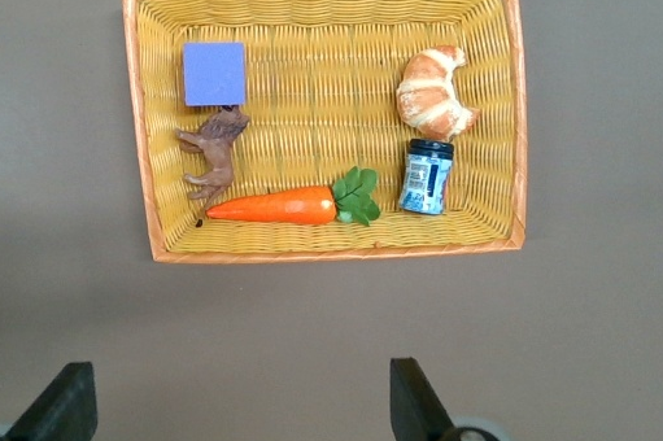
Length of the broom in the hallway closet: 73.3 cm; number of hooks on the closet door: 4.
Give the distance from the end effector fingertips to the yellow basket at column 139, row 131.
0.374 m
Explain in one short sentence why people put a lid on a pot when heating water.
A lid traps heat so the water boils faster.
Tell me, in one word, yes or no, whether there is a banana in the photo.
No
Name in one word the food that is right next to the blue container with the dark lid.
Croissant
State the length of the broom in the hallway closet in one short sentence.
The broom in the hallway closet is 73.3 cm long.
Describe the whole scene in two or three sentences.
A yellow woven basket sits on a plain grey surface, holding a blue-purple block, a brown lion figure, a carrot with green leaves, a croissant and a small blue container with a dark lid. Two dark gripper fingers are visible at the bottom of the view.
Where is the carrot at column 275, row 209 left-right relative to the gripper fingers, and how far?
0.012 m to the right
